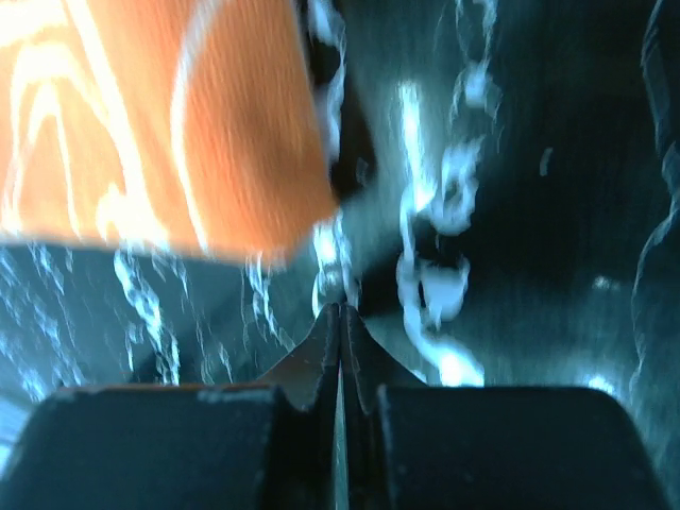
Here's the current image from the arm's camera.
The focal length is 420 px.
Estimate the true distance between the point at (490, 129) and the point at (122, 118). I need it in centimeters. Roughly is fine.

10

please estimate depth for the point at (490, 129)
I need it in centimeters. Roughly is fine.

10

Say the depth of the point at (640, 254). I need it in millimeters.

96

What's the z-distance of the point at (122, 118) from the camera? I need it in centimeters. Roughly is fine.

12

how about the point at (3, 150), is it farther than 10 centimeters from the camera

Yep

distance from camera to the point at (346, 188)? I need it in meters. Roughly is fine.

0.13

